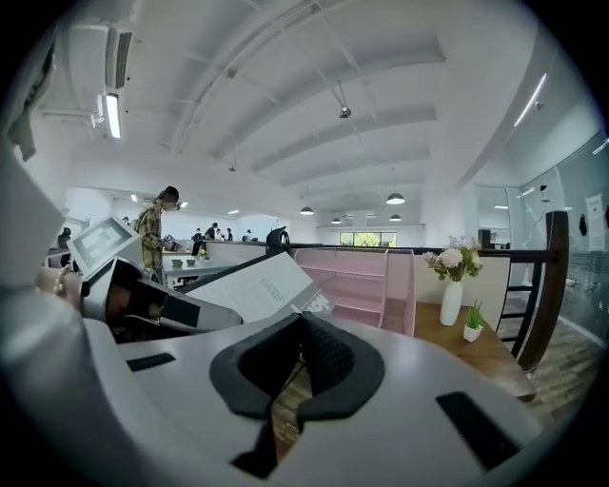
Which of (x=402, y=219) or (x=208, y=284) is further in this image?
(x=402, y=219)

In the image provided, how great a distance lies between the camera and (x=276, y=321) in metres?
0.092

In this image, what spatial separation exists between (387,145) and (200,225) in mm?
6174

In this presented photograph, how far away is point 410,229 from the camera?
15.571 feet

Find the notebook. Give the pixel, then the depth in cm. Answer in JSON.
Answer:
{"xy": [258, 286], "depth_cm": 17.8}

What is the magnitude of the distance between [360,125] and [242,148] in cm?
303.4

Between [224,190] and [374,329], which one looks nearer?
[374,329]

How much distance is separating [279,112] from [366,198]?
433.4 centimetres

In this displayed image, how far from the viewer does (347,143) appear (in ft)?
10.103

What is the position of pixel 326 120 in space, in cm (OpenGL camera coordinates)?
(52.3, 263.7, -257.5)

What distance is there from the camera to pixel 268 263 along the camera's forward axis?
0.714 feet

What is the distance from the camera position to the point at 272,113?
2321 mm

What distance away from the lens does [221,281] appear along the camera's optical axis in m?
0.159

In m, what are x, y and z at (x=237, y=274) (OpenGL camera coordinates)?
(-0.086, -0.044, -0.177)

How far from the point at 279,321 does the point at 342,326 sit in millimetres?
43

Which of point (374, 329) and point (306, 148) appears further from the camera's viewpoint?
point (306, 148)

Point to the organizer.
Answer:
[366,286]

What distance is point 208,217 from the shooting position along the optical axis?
14.788ft

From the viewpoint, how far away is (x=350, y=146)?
315.3 cm
